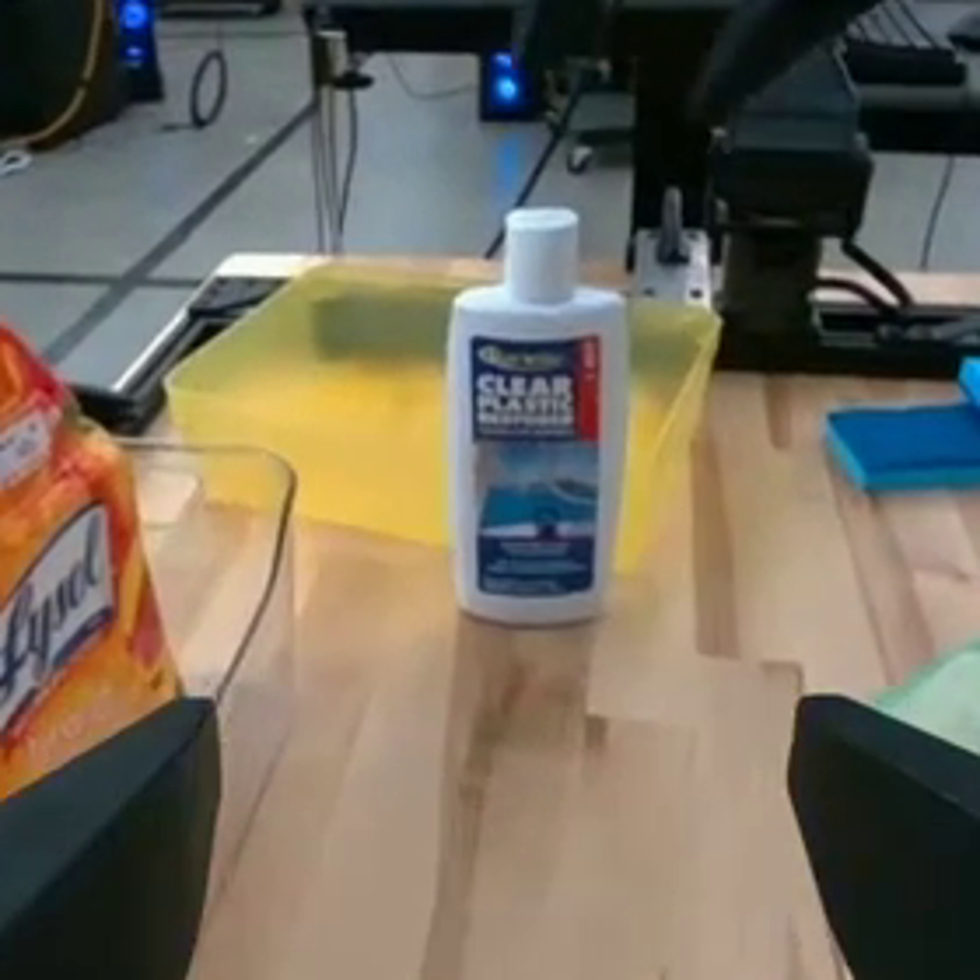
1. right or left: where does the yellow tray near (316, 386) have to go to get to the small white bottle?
right
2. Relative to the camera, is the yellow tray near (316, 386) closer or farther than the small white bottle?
farther
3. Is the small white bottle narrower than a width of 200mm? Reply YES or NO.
YES.
